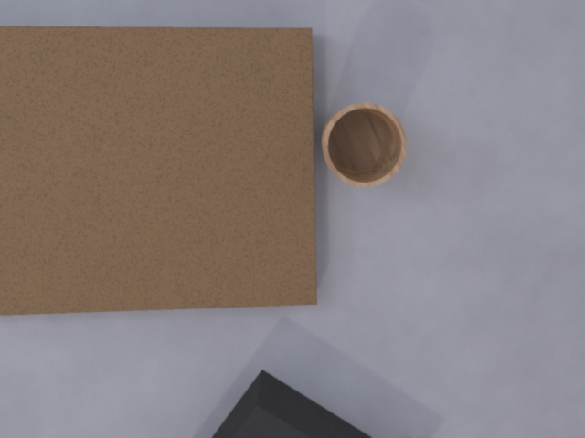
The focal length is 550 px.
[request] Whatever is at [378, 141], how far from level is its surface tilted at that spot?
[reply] ~1°
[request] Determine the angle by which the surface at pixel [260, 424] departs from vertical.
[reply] ~90°
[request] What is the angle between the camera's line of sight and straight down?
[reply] ~11°
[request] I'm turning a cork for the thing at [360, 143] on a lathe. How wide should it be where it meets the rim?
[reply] ~1.7 inches
